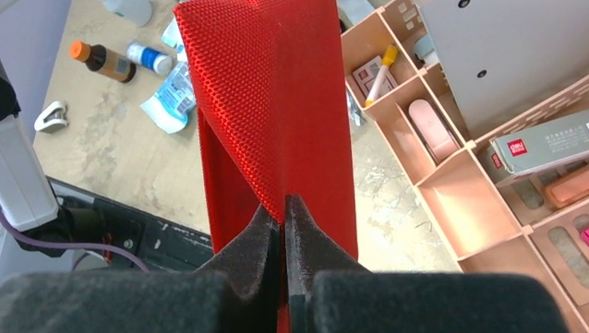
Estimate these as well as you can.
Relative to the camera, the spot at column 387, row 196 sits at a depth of 17.9 inches.
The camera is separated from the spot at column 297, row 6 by 5.0 inches.
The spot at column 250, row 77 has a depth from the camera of 4.2 inches.
